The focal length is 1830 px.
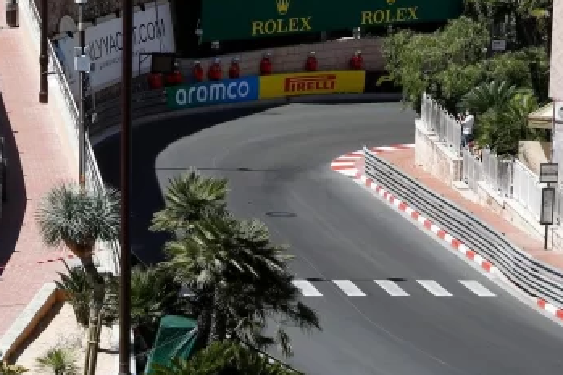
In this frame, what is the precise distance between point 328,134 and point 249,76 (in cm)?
656

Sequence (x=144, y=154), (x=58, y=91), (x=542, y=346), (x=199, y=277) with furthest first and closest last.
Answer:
(x=144, y=154) > (x=58, y=91) > (x=542, y=346) > (x=199, y=277)

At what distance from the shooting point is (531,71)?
6146 cm

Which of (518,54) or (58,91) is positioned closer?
(58,91)

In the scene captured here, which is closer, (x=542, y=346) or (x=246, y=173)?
(x=542, y=346)

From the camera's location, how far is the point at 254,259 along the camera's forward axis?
3272cm

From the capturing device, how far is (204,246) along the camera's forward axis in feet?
108

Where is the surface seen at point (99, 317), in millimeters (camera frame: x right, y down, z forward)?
(-3353, 2386, 33470)

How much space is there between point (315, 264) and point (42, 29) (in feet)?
39.4

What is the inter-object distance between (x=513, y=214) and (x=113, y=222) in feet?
65.2

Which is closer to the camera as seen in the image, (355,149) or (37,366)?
(37,366)

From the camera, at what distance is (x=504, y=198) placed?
53.1 metres

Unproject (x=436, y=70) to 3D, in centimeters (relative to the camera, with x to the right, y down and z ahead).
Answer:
(537, -405, 6379)

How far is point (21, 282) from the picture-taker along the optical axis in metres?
39.7

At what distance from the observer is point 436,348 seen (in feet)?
135

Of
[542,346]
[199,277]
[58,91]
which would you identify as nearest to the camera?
[199,277]

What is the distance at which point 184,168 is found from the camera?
6020cm

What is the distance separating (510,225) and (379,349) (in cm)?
1193

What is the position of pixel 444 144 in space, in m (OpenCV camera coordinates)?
(5.18, -1.36, 58.44)

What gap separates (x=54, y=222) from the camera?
113 feet

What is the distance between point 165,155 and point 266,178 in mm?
4501

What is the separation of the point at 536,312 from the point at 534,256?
2.65 metres

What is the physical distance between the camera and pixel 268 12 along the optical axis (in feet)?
243
